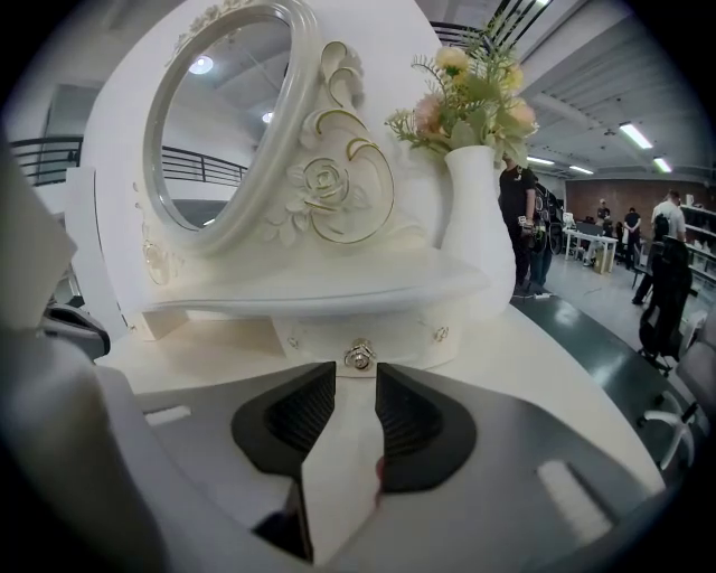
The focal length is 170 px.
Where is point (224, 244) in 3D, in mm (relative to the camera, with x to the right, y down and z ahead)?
(-221, -63, 239)

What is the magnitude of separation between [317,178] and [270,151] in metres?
0.081

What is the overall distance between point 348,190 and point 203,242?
0.278 meters

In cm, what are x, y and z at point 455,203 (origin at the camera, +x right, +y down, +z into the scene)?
(11.7, -9.3, 17.1)

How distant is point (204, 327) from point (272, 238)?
25.2 cm

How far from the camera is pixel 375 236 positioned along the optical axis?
0.214 metres

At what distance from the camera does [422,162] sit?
0.604 ft

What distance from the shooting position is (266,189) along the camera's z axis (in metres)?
0.204

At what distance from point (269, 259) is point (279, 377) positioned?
0.682ft

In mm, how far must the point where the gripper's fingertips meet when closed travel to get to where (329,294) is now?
47

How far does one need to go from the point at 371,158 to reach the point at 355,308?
0.188 metres

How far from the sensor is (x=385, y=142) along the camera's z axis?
0.178 m

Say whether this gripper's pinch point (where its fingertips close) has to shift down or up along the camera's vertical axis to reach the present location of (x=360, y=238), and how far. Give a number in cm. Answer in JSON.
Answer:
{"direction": "up", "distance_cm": 10.9}

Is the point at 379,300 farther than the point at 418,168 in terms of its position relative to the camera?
No

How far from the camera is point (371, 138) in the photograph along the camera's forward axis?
17.6 centimetres

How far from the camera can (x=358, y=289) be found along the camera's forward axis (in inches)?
4.44

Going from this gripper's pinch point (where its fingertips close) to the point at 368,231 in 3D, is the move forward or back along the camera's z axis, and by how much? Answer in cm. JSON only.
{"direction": "forward", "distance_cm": 10.5}

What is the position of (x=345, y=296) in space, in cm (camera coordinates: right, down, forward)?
(-0.7, 0.9, 11.1)

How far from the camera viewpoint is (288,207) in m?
0.215

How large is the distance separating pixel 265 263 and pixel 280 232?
0.184ft

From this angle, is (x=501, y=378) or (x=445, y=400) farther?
(x=501, y=378)

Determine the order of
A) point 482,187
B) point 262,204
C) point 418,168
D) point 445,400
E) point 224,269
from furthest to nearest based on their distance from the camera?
point 224,269, point 262,204, point 418,168, point 482,187, point 445,400

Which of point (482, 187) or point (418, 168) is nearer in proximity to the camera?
point (482, 187)

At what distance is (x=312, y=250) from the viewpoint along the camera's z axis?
0.755 feet

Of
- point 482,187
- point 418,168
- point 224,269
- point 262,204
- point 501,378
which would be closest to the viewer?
point 501,378

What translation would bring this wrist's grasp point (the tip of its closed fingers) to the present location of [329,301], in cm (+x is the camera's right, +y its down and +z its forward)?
(-1.1, -4.0, 0.8)

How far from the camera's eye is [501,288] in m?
0.156
